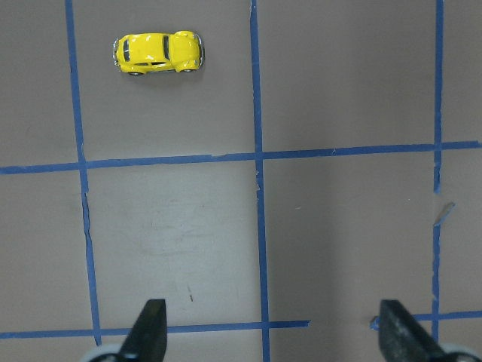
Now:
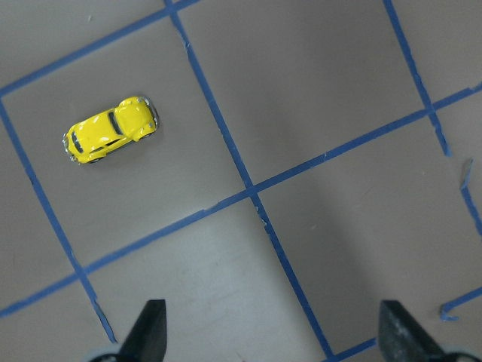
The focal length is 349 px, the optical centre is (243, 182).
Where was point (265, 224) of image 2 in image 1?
[258, 189]
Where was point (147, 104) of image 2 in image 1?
[200, 43]
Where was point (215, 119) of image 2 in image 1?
[252, 80]
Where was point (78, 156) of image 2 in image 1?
[122, 64]
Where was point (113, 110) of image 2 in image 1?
[169, 35]
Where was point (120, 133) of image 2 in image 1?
[168, 57]
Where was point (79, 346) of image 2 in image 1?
[57, 228]
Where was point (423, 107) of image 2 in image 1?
[433, 142]
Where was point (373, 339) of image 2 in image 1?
[308, 321]
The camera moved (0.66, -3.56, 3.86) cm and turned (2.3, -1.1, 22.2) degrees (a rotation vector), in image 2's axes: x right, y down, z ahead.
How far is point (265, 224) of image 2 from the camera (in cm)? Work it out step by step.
Match in image 1: (258, 189)
Lens distortion: small
Without the rotation = (258, 189) rotated by (-2.3, 1.1, -22.2) degrees = (269, 195)
Shift in y = 195 - 224 = -29 px
Pixels from centre = 195 - 182 = 13 px
Depth = (focal length * move down - pixels from centre * move ahead) / shift = (349 * (-3.56) - 13 * 3.86) / (-29) = (-1242.44 - 50.18) / (-29) = -1292.62 / (-29) = 44.6 cm
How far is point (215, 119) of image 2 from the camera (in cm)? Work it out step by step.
Match in image 1: (252, 80)
Lens distortion: small
Without the rotation = (252, 80) rotated by (-2.3, 1.1, -22.2) degrees = (222, 98)
Shift in y = 98 - 119 = -21 px
Pixels from centre = 98 - 182 = -84 px
Depth = (focal length * move down - pixels from centre * move ahead) / shift = (349 * (-3.56) - (-84) * 3.86) / (-21) = (-1242.44 - (-324.24)) / (-21) = -918.2 / (-21) = 43.7 cm
